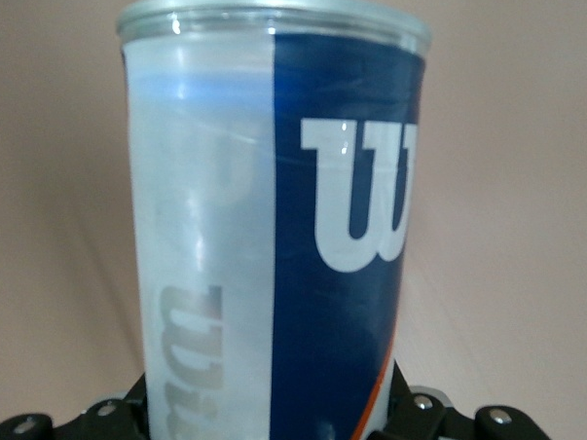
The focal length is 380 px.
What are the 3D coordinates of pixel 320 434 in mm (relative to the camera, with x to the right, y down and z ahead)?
(7, 53, 92)

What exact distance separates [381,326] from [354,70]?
0.204 ft

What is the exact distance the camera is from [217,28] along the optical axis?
7.7 centimetres

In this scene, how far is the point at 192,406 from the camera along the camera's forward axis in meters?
0.09

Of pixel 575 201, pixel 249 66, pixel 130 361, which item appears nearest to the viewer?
pixel 249 66

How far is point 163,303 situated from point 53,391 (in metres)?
0.22

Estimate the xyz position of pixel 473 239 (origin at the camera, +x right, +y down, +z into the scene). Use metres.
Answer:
(0.104, 0.011, 0.214)

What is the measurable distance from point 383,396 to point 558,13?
231 mm

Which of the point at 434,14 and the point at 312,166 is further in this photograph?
the point at 434,14

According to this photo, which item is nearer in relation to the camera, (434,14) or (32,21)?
(434,14)

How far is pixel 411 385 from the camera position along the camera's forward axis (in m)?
0.21

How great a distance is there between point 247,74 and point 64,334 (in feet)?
0.81

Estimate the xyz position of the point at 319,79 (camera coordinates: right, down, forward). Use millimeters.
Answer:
(5, -29, 78)

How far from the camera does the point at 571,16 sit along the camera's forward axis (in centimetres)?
20.5

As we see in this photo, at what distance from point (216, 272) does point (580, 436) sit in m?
0.24

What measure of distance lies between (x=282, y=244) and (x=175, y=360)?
0.134 feet

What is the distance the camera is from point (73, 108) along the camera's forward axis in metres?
0.25

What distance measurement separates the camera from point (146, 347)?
10.2cm

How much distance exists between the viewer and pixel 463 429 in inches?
4.02

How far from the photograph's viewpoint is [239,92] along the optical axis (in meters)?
0.08

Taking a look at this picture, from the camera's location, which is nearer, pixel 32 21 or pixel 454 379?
pixel 454 379

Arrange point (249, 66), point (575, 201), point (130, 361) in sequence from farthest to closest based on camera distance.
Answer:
point (130, 361) → point (575, 201) → point (249, 66)

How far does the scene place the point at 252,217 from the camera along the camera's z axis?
0.08 metres
